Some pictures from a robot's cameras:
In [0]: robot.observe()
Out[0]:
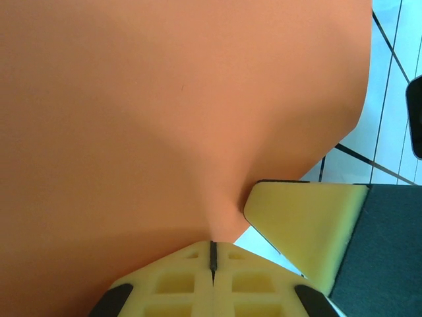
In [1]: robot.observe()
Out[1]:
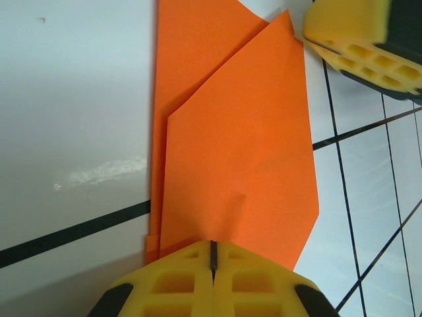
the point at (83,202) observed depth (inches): 2.9
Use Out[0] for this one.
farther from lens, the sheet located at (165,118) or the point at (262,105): point at (262,105)
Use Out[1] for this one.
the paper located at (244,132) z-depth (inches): 4.5
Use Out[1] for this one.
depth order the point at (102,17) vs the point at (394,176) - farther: point at (394,176)
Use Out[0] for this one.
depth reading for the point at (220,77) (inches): 3.5
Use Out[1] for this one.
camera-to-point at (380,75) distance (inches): 5.2
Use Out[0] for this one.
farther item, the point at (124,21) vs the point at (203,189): point at (203,189)
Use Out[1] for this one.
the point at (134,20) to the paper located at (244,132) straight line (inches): 2.3
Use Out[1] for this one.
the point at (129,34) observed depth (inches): 3.3
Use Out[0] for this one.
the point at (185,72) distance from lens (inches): 3.1
